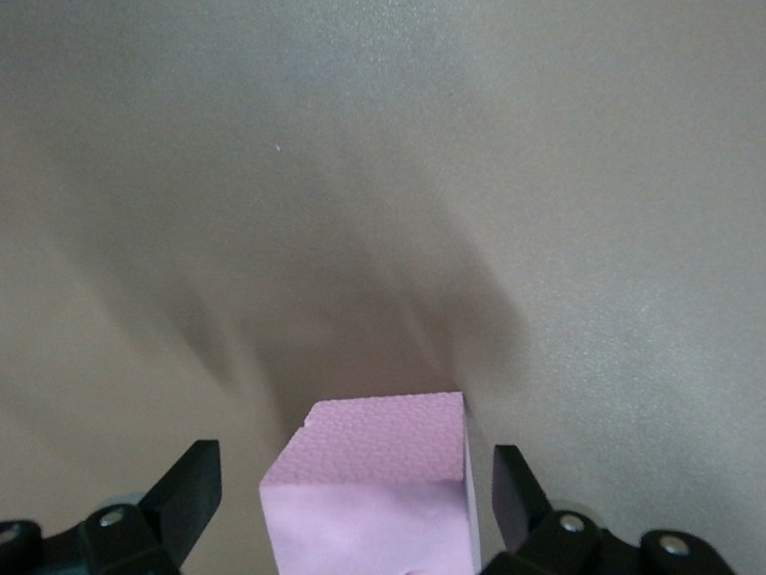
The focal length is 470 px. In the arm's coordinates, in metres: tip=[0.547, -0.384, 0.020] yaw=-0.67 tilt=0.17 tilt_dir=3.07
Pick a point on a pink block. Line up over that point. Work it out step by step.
Pink block: at (368, 490)
Where the gripper would land: (357, 468)
Gap right in the image ~ 0.010 m
Gap up in the image ~ 0.013 m, ignoring height (the point only appears below the landing spot because of the viewpoint)
Image right, in the arm's axes = (cos(yaw), sin(yaw)) = (cos(-0.67), sin(-0.67)) = (0.784, -0.621)
Image up, in the arm's axes = (-sin(yaw), cos(yaw)) = (0.621, 0.784)
Move = gap right * image right + gap up * image up = 0.010 * (0.784, -0.621) + 0.013 * (0.621, 0.784) = (0.016, 0.004) m
New position = tip + move = (0.547, -0.384) + (0.016, 0.004) = (0.563, -0.380) m
Length of the move = sqrt(0.016**2 + 0.004**2) = 0.016 m
Lined up to begin with (within 0.02 m)? 0.016 < 0.02, so yes
